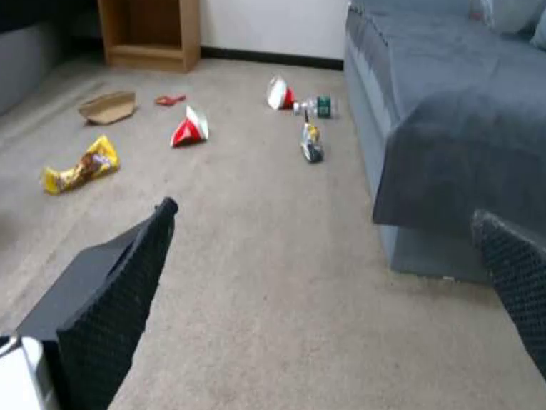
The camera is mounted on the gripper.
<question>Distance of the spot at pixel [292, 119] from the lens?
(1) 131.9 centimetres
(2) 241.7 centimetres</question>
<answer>(1) 131.9 centimetres</answer>
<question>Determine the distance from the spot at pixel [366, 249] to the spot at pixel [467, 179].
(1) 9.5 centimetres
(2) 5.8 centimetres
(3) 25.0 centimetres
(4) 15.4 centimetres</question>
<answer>(3) 25.0 centimetres</answer>
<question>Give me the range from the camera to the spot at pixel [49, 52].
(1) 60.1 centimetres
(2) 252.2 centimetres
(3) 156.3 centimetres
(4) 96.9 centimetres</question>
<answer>(3) 156.3 centimetres</answer>
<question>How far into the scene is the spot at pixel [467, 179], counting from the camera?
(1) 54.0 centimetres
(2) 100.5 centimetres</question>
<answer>(1) 54.0 centimetres</answer>
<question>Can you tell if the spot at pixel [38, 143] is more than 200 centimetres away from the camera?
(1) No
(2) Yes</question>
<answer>(1) No</answer>
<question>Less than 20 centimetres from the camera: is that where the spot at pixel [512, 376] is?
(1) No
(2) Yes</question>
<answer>(1) No</answer>
